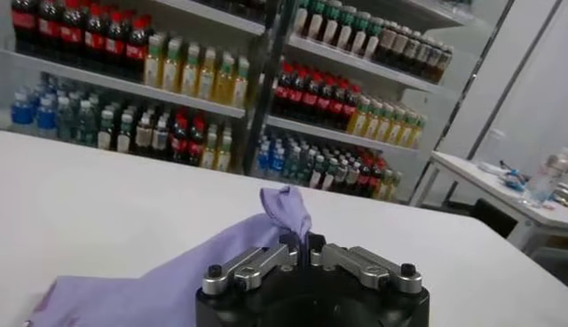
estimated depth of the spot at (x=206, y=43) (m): 1.44
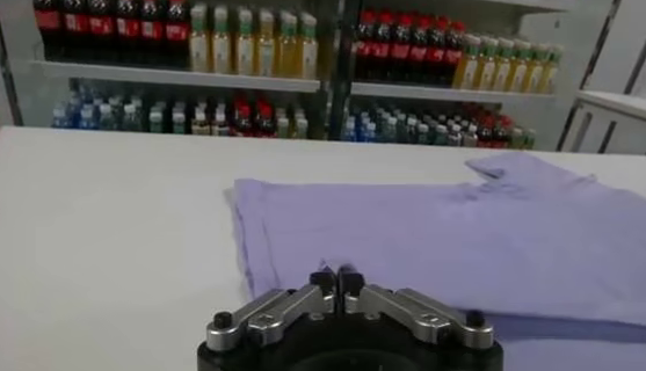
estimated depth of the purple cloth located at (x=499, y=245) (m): 0.38
